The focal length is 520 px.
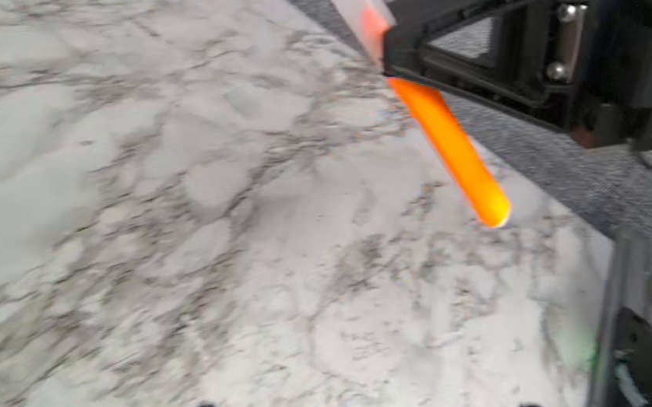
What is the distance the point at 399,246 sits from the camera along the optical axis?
0.48 metres

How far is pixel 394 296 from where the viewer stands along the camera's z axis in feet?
1.41

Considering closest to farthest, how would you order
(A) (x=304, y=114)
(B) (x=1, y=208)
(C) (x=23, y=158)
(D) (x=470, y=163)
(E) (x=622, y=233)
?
1. (D) (x=470, y=163)
2. (B) (x=1, y=208)
3. (C) (x=23, y=158)
4. (A) (x=304, y=114)
5. (E) (x=622, y=233)

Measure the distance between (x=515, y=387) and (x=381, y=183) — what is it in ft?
0.71

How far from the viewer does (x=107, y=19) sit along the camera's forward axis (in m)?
0.55

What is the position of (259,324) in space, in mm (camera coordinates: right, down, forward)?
(-43, 73, 363)

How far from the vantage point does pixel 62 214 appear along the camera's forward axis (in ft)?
1.19

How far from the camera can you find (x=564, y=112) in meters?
0.20

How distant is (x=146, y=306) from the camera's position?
33.9 cm

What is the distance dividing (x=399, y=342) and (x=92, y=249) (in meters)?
0.22

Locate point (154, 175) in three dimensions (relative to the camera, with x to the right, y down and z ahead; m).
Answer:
(-0.133, -0.023, 0.421)

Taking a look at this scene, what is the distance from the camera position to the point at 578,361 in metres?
0.47

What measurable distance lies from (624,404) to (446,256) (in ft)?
0.59

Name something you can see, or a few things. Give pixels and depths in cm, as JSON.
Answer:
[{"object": "orange pen", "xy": [456, 150], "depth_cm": 21.1}]

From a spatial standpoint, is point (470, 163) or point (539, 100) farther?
point (470, 163)

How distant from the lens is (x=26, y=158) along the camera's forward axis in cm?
38.3

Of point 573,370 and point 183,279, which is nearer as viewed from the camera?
point 183,279

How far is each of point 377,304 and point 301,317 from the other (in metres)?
0.07
